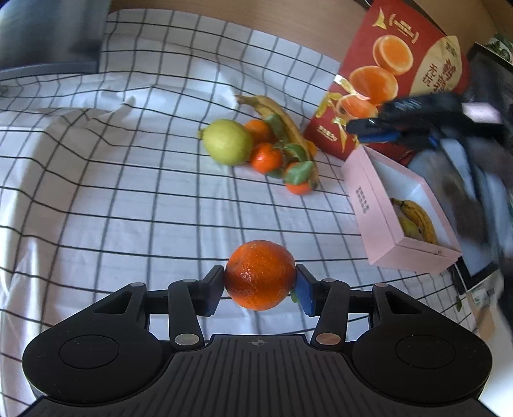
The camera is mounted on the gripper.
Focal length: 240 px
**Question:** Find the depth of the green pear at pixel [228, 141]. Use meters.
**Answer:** 0.278

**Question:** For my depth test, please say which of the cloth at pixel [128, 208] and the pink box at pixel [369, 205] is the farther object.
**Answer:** pink box

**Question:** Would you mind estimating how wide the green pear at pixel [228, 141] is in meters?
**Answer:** 0.058

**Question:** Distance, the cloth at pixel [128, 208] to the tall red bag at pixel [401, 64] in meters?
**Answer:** 0.456

